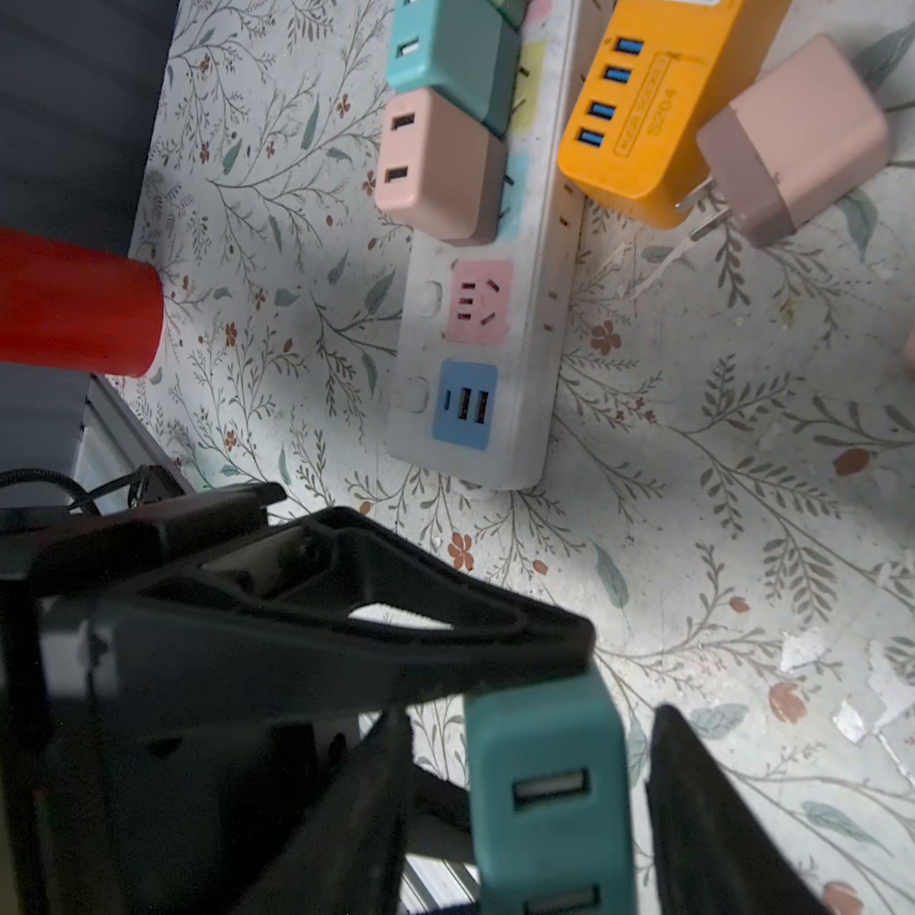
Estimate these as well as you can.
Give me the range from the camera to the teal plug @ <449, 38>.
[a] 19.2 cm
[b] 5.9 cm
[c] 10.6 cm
a
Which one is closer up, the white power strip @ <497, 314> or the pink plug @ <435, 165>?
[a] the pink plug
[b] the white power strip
a
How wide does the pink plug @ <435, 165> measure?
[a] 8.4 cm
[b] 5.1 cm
b
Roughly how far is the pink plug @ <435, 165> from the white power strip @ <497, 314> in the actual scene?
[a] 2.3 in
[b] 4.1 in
a
